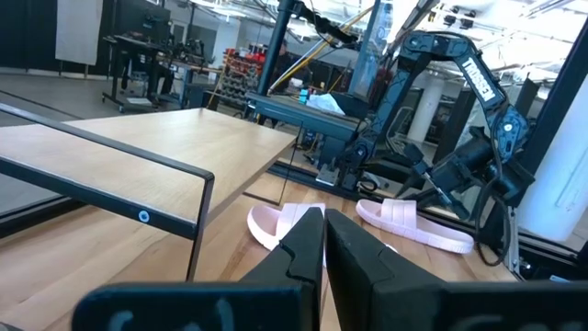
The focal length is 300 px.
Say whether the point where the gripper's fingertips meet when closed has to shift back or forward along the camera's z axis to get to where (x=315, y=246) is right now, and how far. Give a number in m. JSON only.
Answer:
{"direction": "back", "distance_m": 0.035}

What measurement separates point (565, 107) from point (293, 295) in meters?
0.728

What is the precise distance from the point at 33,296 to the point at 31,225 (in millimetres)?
116

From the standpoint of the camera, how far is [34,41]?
3183 millimetres

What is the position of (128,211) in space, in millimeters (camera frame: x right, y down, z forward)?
(-114, 29, 200)

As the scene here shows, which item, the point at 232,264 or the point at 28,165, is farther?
the point at 232,264

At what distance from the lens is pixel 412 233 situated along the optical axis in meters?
0.492

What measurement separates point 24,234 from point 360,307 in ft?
1.175

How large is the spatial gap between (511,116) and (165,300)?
0.618m

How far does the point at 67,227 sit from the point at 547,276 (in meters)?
0.806

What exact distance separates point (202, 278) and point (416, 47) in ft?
1.888

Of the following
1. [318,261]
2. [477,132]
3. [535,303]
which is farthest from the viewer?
[477,132]

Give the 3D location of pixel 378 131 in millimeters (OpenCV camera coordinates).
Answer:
(181, -80, 659)

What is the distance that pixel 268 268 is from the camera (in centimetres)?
6.3

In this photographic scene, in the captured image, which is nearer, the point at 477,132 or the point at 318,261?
the point at 318,261

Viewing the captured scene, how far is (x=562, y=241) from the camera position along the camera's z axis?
1.901 feet

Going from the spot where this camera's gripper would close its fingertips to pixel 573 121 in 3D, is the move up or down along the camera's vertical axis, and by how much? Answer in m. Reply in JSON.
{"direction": "up", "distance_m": 0.104}

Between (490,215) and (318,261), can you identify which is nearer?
(318,261)

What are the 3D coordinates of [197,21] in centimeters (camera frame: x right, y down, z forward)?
(-114.5, -168.6, 340.6)

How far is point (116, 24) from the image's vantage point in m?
3.337

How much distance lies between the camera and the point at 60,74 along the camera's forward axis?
11.398ft

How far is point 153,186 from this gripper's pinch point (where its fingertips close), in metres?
0.168

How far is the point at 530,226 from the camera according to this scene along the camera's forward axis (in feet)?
1.972

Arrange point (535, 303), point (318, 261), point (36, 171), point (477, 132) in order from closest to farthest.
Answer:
point (535, 303) → point (318, 261) → point (36, 171) → point (477, 132)

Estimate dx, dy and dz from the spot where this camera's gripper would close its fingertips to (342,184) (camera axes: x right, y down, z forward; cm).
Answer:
(9.4, 1.8, 56.7)

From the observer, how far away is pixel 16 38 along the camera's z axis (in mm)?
3075

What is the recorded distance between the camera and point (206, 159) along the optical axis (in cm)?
37.9
